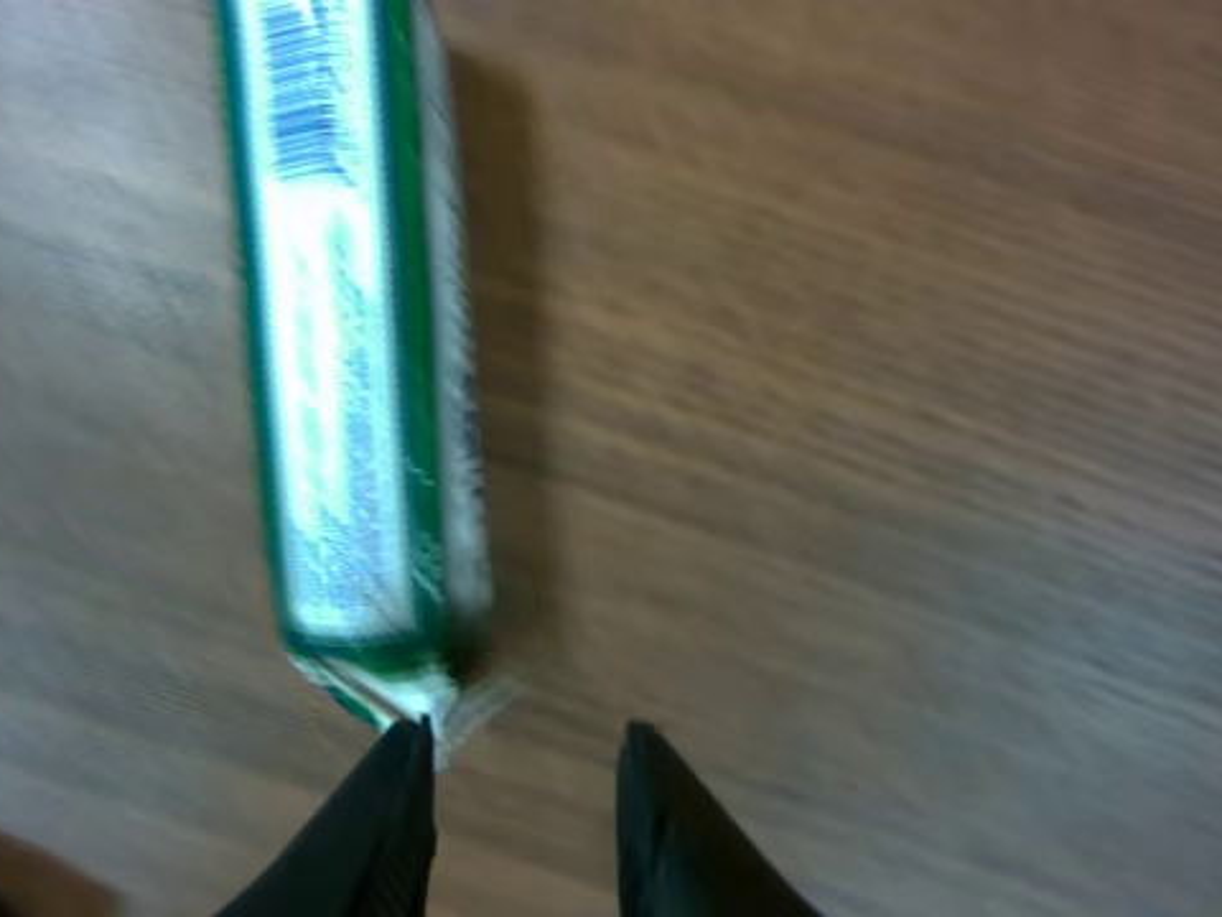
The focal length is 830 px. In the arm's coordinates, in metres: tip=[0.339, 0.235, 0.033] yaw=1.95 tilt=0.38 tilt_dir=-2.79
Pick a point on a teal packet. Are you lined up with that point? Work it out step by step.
Teal packet: pixel (337, 62)
Going straight down, the gripper lands at: (522, 650)
Error right in the image ≈ -0.023 m
Error up in the image ≈ 0.082 m
Image right, in the arm's axes = (cos(yaw), sin(yaw)) = (cos(1.95), sin(1.95)) = (-0.370, 0.929)
Image up, in the arm's axes = (-sin(yaw), cos(yaw)) = (-0.929, -0.370)
Move = error right · image right + error up · image up = -0.023 · (-0.370, 0.929) + 0.082 · (-0.929, -0.370) = (-0.068, -0.052) m
Goal = tip + move = (0.339, 0.235) + (-0.068, -0.052) = (0.271, 0.183) m
Distance to move = √((-0.068)² + (-0.052)²) = 0.086 m
Lined up (within 0.02 m)? 0.086 ≥ 0.02, so no
